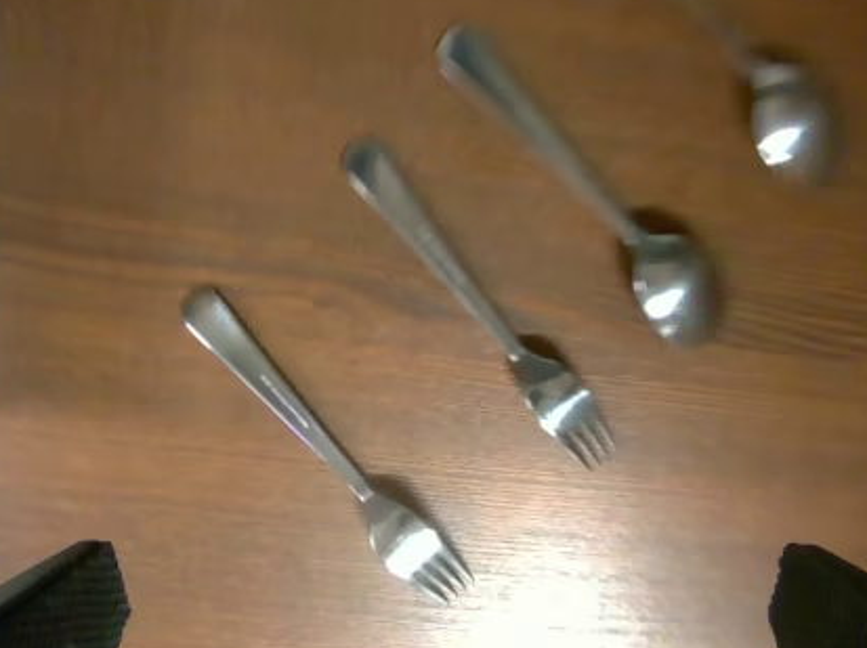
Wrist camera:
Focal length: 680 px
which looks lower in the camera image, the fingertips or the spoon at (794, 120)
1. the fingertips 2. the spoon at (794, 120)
1. the fingertips
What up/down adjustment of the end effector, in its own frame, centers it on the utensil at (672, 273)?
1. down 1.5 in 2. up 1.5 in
1. down 1.5 in
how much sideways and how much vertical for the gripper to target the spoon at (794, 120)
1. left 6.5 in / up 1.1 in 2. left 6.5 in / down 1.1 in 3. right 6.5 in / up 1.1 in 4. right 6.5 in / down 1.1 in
3. right 6.5 in / up 1.1 in
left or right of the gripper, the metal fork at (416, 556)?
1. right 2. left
2. left
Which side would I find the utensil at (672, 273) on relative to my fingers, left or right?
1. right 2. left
1. right
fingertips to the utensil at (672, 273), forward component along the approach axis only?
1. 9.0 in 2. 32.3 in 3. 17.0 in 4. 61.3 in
1. 9.0 in
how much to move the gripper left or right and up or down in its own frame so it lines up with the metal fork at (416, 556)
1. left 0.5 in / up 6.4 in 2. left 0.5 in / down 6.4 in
2. left 0.5 in / down 6.4 in
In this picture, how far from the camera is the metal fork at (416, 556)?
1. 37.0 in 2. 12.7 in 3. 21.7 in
2. 12.7 in
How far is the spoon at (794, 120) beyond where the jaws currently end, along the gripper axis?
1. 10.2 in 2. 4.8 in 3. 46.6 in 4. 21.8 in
1. 10.2 in
